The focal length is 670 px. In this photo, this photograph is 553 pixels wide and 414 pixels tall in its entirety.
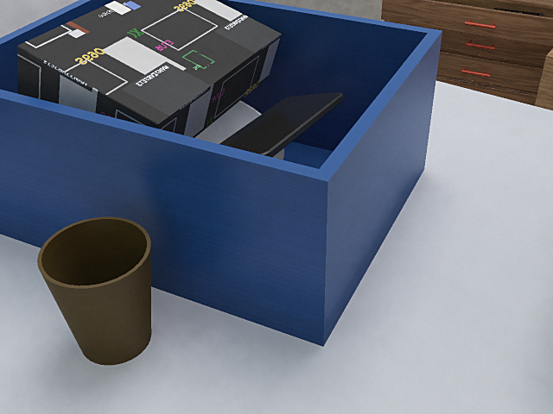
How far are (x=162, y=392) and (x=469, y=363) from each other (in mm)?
250

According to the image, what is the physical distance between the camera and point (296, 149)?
81.5cm

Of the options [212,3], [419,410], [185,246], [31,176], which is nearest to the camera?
[419,410]

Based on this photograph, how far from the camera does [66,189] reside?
1.987ft

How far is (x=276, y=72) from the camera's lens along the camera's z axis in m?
0.78

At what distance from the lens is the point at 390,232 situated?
0.69 m

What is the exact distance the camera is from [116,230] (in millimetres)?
557

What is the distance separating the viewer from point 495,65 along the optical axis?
2.37 meters

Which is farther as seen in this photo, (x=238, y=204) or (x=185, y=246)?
(x=185, y=246)

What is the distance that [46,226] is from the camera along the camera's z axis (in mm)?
654

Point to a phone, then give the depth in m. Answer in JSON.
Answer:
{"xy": [282, 123], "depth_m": 0.663}

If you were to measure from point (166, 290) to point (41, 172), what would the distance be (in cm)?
15.5

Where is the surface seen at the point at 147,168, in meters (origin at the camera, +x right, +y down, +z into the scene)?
(-0.104, -0.031, 0.542)

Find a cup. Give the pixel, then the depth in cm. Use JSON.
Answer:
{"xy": [111, 305], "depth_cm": 50.6}

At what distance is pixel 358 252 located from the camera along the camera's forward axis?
592mm

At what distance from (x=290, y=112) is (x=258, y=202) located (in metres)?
0.21

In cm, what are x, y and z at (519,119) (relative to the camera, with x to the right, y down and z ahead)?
(32.0, -11.5, 86.9)

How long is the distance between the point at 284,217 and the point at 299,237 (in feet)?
0.06

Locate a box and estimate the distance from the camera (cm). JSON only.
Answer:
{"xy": [150, 62], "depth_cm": 62.5}
